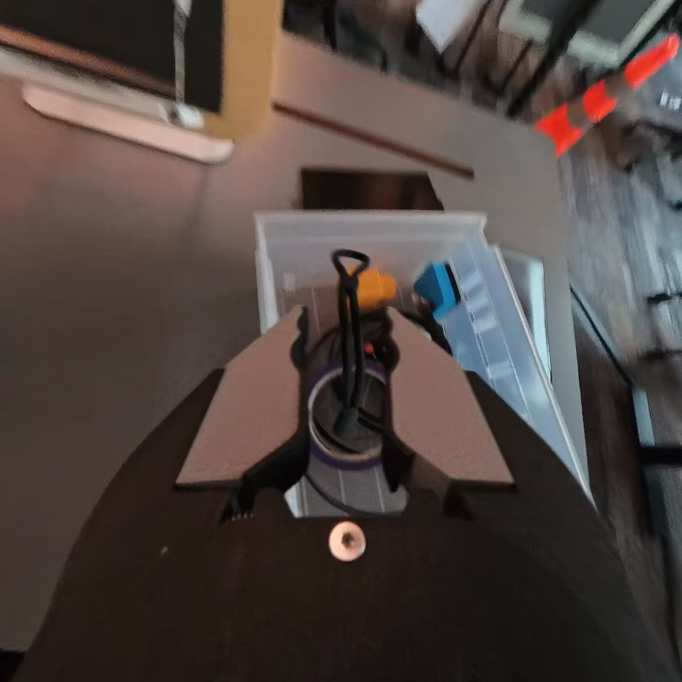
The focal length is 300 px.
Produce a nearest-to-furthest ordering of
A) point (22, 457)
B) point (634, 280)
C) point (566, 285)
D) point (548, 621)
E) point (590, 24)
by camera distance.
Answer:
point (548, 621)
point (22, 457)
point (566, 285)
point (590, 24)
point (634, 280)

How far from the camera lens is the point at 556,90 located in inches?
78.90

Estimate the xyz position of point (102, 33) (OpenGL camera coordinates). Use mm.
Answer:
(-193, 249, -241)

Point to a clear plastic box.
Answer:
(367, 222)

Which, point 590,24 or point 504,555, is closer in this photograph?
point 504,555

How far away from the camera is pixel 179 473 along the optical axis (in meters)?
0.065

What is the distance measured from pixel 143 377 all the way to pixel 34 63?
0.273 m

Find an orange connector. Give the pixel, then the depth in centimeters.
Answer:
(375,285), 31.2 centimeters

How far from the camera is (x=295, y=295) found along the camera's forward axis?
1.070 ft

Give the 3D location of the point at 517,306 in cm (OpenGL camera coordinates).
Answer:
(15.2, 3.0, -25.2)

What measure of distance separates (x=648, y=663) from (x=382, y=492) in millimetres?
259

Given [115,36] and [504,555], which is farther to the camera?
[115,36]

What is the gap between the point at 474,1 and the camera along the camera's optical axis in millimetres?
1569

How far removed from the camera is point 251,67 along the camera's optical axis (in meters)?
0.253

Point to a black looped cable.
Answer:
[346, 327]

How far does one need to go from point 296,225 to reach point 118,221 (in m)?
0.212

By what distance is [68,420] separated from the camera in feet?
0.834

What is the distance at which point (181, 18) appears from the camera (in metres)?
0.235

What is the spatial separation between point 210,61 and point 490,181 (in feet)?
1.291

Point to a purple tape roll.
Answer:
[344, 456]

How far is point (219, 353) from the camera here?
0.965ft
